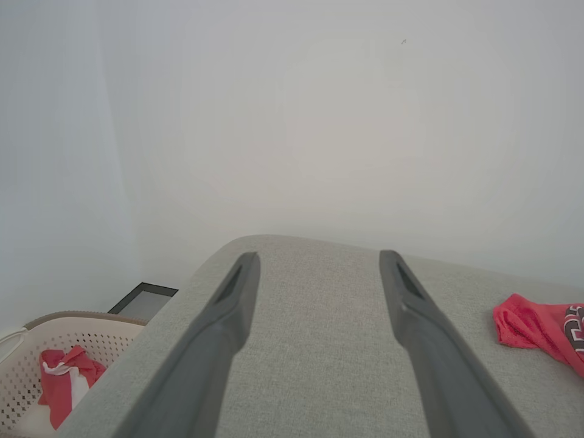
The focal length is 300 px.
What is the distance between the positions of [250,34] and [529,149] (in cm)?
53.4

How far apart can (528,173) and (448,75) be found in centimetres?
23.8

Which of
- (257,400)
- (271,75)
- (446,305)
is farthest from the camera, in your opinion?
(271,75)

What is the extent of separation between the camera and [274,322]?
0.346 m

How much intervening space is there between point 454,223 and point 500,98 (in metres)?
0.247

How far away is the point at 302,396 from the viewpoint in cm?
27.2

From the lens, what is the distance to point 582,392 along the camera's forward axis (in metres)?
0.248

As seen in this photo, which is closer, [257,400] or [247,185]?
[257,400]

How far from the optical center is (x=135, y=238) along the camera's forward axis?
2.628ft

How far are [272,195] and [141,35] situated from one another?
38.4 cm

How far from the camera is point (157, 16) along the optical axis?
53.7 cm

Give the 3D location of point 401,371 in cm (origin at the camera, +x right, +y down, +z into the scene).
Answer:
(10.7, 15.0, 28.3)

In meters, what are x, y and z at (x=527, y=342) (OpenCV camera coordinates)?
(0.256, 0.137, 0.298)

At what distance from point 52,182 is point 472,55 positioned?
76.5cm

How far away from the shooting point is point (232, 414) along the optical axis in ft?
0.867

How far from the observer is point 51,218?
1.922ft

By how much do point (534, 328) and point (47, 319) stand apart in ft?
2.588

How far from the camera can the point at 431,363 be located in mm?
63

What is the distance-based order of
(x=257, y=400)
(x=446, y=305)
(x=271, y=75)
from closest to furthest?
(x=257, y=400) → (x=446, y=305) → (x=271, y=75)

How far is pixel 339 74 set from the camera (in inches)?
20.01

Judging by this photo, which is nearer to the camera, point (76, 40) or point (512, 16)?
point (512, 16)

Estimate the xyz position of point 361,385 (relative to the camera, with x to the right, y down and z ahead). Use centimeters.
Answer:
(6.4, 15.5, 27.5)
